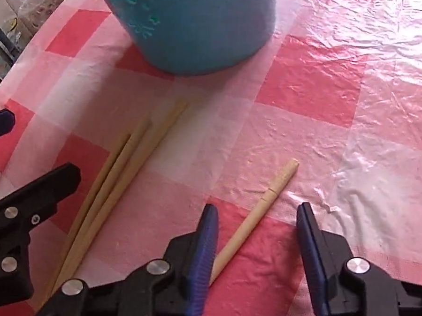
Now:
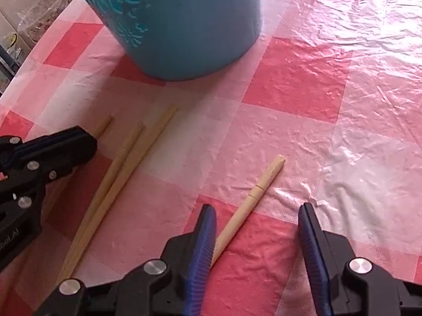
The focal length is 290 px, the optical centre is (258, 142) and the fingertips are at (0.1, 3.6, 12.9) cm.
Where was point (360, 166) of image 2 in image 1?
[374, 173]
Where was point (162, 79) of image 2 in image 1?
[171, 73]
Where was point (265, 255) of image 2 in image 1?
[277, 261]
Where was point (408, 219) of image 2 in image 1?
[417, 229]
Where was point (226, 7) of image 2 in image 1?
[243, 3]
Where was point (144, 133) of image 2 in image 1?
[152, 129]
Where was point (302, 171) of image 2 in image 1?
[316, 176]
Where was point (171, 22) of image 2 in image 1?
[186, 16]
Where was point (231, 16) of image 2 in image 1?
[247, 12]
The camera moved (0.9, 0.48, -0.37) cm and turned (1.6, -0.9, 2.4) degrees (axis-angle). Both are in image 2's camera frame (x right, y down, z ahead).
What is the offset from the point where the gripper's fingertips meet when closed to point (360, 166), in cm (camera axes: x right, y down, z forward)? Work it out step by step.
Match in image 1: (374, 173)
Lens distortion: too large to triangulate
Depth ≈ 13.6 cm
Right of the camera ≈ 5.0 cm
Down from the camera ≈ 1.2 cm
From the fingertips = (right, down, depth) - fingertips = (5.0, 1.2, 13.6) - (0.1, 3.6, 12.9) = (4.9, -2.4, 0.7) cm
Is that point where the fingertips would close? no
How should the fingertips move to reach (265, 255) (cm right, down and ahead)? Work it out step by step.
Match in image 1: (277, 261)
Lens distortion: small
With the camera's turn undone = (277, 261) rotated by (-1.6, 0.9, -2.4) degrees = (287, 270)
Parallax in x = 287 - 265 = 22 px
Pixels from centre = 287 - 258 = 29 px
Depth = (focal length · move right - pixels from centre · move ahead) / parallax = (290 · 0.9 - 29 · (-0.37)) / 22 = (261 - (-10.73)) / 22 = 271.73 / 22 = 12.4 cm
Right of the camera ≈ 0.3 cm
Down from the camera ≈ 5.1 cm
From the fingertips = (right, down, depth) - fingertips = (0.3, 5.1, 12.4) - (0.1, 3.6, 12.9) = (0.2, 1.5, -0.5) cm
Is that point where the fingertips would close? maybe
